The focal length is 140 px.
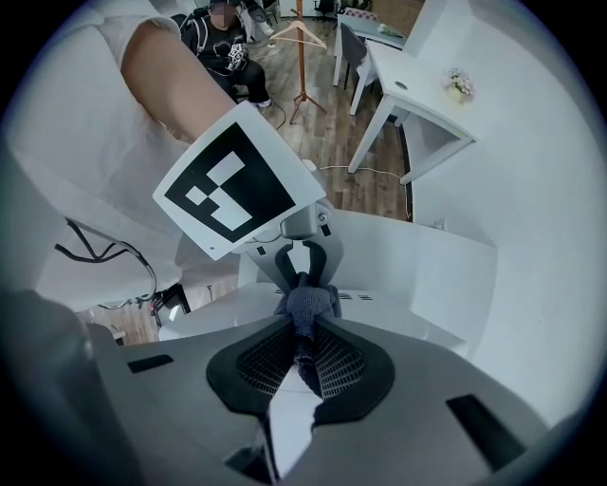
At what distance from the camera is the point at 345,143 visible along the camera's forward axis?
115.4cm

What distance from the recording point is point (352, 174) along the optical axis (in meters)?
1.148

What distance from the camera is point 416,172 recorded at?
0.918 metres

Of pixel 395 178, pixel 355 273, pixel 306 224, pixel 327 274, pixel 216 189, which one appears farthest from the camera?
pixel 395 178

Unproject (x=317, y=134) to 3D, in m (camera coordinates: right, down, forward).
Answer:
(0.133, -1.048, 1.160)

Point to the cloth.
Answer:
(305,308)

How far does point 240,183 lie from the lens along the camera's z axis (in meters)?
0.076

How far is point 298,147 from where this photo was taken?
1.157 metres

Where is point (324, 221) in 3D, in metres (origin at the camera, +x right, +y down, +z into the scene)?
(0.019, -0.020, 0.125)

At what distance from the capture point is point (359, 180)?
114.6 centimetres

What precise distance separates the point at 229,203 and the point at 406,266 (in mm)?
456

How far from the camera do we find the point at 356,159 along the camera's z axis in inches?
38.08

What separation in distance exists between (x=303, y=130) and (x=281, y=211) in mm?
1519

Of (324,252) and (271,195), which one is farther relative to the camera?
(324,252)

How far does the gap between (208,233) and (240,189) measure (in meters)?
0.040

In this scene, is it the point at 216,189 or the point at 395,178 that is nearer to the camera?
the point at 216,189

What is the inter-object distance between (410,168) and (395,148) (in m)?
0.279

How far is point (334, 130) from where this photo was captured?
1.159 meters
